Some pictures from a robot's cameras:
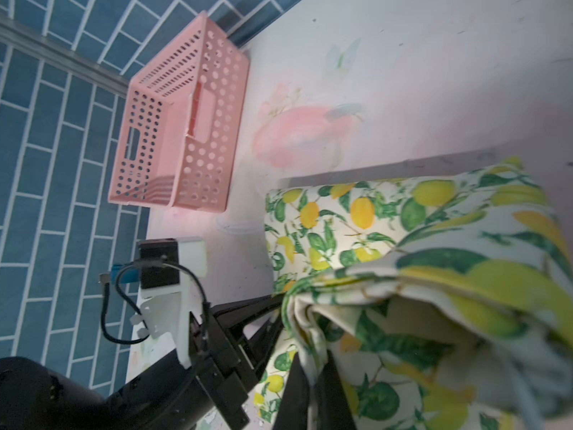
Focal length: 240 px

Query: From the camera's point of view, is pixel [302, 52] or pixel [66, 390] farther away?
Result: Comparing pixel [302, 52] and pixel [66, 390], the more distant object is pixel [302, 52].
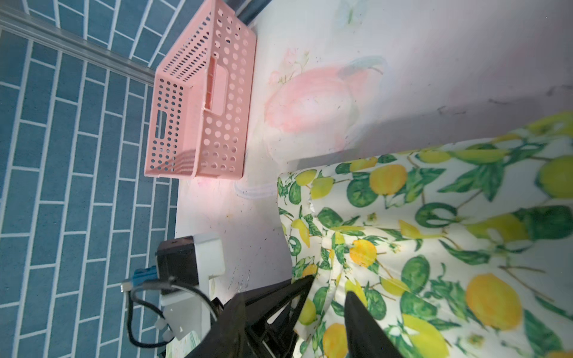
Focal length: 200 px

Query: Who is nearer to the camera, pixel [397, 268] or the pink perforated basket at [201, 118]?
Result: Between pixel [397, 268] and the pink perforated basket at [201, 118], the one that comes first in depth is pixel [397, 268].
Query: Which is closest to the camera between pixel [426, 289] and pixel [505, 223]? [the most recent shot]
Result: Depth-wise, of pixel [426, 289] and pixel [505, 223], the nearer is pixel [505, 223].
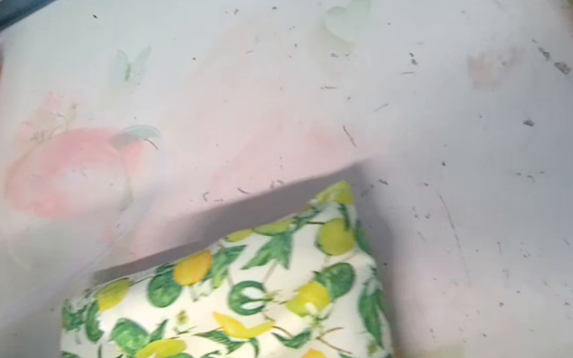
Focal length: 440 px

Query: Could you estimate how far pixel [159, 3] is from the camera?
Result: As far as I can tell, pixel [159, 3] is 40.5 centimeters from the camera.
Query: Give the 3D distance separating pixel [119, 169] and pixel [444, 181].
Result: The distance from pixel [119, 169] to pixel [444, 181] is 25.2 centimeters.
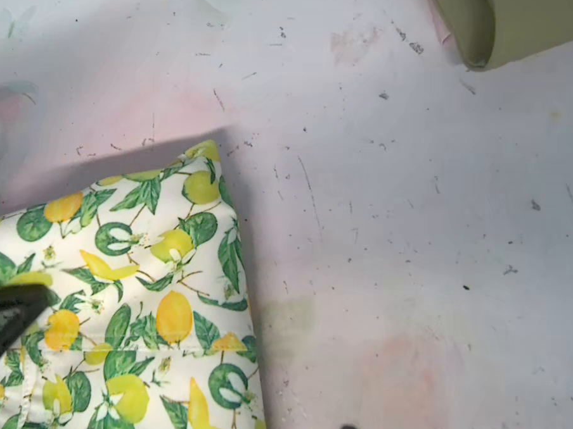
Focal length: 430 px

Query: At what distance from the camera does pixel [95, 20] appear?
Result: Pixel [95, 20] lies at roughly 31.8 centimeters from the camera.
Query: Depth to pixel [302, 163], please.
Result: Seen from the camera, pixel [302, 163] lies at a depth of 25.8 centimeters.
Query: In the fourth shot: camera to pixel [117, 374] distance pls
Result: The camera's distance to pixel [117, 374] comes out to 21.3 centimeters.
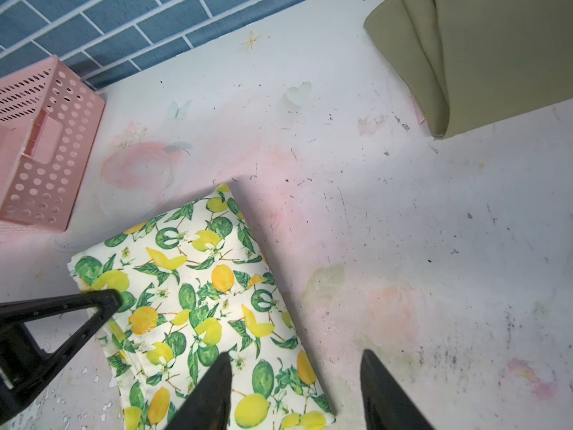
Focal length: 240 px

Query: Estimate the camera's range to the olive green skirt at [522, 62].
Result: The range from the camera to the olive green skirt at [522, 62] is 17.7 centimeters.
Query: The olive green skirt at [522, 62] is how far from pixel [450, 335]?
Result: Between pixel [450, 335] and the olive green skirt at [522, 62], the distance is 19.8 centimeters.
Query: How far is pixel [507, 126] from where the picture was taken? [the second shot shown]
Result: The camera depth at pixel [507, 126] is 13.2 centimeters.
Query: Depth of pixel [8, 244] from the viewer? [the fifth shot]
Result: Looking through the camera, pixel [8, 244] is about 43.6 centimeters away.
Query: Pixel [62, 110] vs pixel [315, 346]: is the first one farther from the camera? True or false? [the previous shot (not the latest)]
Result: true
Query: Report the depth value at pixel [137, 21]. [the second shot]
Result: As far as I can tell, pixel [137, 21] is 41.8 centimeters from the camera.
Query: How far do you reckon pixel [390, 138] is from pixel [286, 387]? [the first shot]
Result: Pixel [390, 138] and pixel [286, 387] are 21.2 centimeters apart.
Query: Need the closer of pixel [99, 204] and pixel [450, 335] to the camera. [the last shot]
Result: Looking at pixel [99, 204] and pixel [450, 335], what sits nearer the lens is pixel [450, 335].
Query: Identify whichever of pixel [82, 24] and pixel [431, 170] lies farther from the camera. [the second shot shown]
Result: Looking at pixel [82, 24] and pixel [431, 170], the one further back is pixel [82, 24].
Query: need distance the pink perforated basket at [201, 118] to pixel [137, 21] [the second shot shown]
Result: The segment joining the pink perforated basket at [201, 118] and pixel [137, 21] has a length of 33.9 centimeters.
